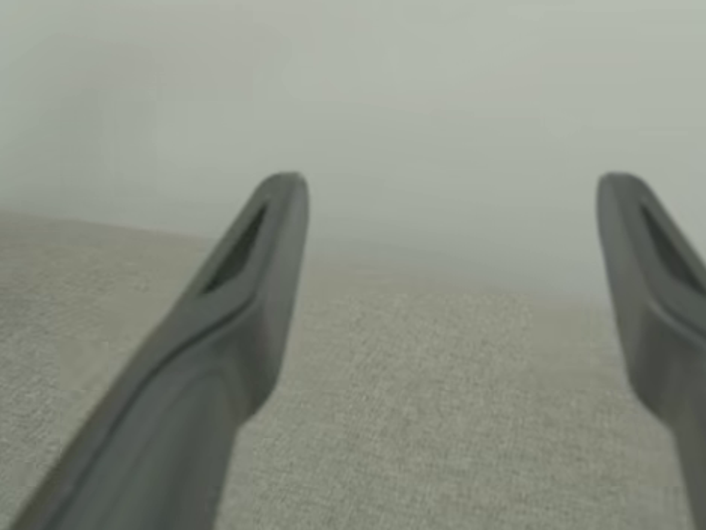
In terms of distance from the camera, by what margin does the surface at (213, 211) exceed the surface at (133, 434)?
A) 606mm
B) 1265mm

A

distance camera the surface at (503, 175)
A) 1216mm
B) 256mm
C) 558mm

C

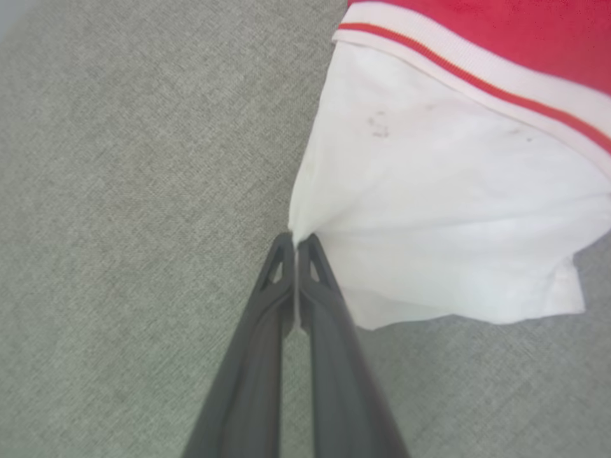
In terms of distance from the camera, by what margin does the surface at (489, 29) exceed the surface at (356, 367)?
A) 57mm
B) 19mm
C) 33mm

A

distance camera the surface at (341, 358)
A) 426mm
B) 225mm
C) 63mm
D) 119mm

C

